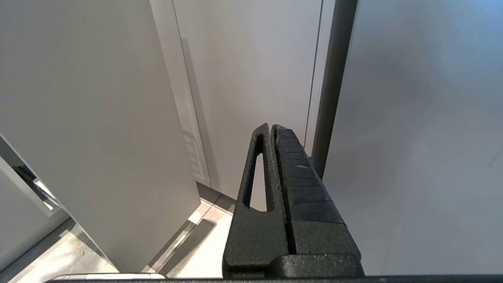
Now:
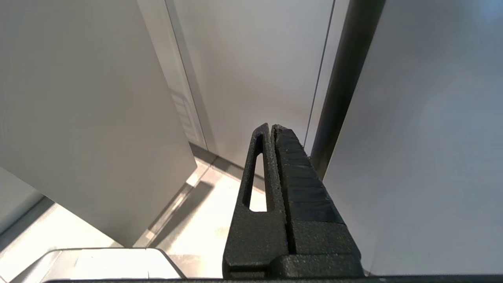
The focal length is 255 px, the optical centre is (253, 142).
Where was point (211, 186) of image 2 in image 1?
[213, 224]
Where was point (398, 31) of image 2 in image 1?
[360, 69]
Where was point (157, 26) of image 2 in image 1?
[175, 76]
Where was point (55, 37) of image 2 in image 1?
[102, 77]
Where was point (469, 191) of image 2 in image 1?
[441, 202]
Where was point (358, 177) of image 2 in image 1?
[348, 198]
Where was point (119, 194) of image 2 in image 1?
[129, 220]
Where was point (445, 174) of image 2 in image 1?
[419, 187]
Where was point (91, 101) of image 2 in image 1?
[119, 130]
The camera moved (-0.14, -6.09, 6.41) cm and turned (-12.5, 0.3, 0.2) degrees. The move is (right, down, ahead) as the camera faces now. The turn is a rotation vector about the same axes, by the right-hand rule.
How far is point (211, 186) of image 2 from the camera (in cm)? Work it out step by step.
Match in image 1: (213, 224)
Lens distortion: small
With the camera's turn undone = (213, 224) rotated by (12.5, -0.3, -0.2) degrees = (214, 166)
Shift in y = 166 - 186 = -20 px
Pixels from centre = 166 - 142 = 24 px
Depth = (focal length * move down - pixels from centre * move ahead) / shift = (255 * (-6.09) - 24 * 6.41) / (-20) = (-1552.95 - 153.84) / (-20) = -1706.79 / (-20) = 85.3 cm
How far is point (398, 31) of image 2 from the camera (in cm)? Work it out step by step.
Match in image 1: (360, 69)
Lens distortion: small
With the camera's turn undone = (360, 69) rotated by (12.5, -0.3, -0.2) degrees = (368, 4)
Shift in x = 368 - 398 = -30 px
Pixels from centre = 368 - 253 = 115 px
Depth = (focal length * move right - pixels from centre * move ahead) / shift = (255 * (-0.14) - 115 * 6.41) / (-30) = (-35.7 - 737.15) / (-30) = -772.85 / (-30) = 25.8 cm
